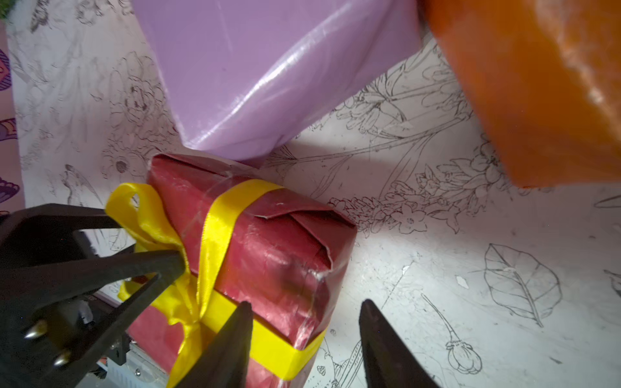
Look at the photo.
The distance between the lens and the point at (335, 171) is 16.9 cm.
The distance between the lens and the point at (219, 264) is 12.0 cm.
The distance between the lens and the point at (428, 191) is 14.5 cm.
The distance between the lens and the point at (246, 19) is 9.9 cm.
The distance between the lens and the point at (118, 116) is 27.5 cm.
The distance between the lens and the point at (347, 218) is 16.4 cm.
